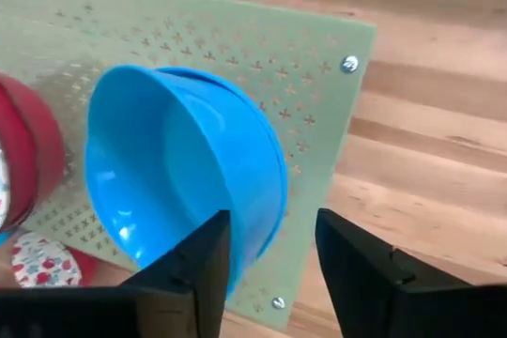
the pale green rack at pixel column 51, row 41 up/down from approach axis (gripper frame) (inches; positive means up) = 2.6
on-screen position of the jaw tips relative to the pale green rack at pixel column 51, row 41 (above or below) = below
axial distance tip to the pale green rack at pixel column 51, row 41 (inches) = 5.8
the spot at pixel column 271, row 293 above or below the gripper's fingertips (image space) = below
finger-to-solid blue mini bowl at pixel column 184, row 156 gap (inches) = 4.0
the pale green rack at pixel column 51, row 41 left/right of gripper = left
